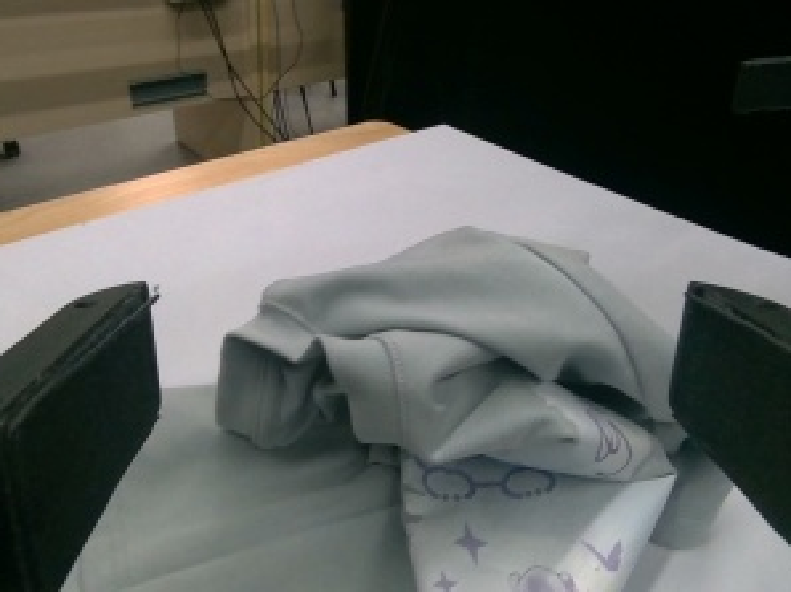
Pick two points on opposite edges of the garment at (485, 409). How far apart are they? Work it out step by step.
Real size ≈ 13.7 cm
Opposite edges: (321, 274), (643, 539)
Size in the image = sqrt((643 - 321)^2 + (539 - 274)^2) = 417 px
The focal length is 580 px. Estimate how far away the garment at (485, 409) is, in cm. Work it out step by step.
Distance from the camera = focal length * real size / size in the image = 580 * 13.7 / 417 = 19.1 cm
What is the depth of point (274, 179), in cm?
50.7
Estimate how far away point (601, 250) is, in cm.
42.7
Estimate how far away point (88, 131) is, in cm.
207.9
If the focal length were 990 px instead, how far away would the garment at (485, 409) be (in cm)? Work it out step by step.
Distance from the camera = focal length * real size / size in the image = 990 * 13.7 / 417 = 32.5 cm
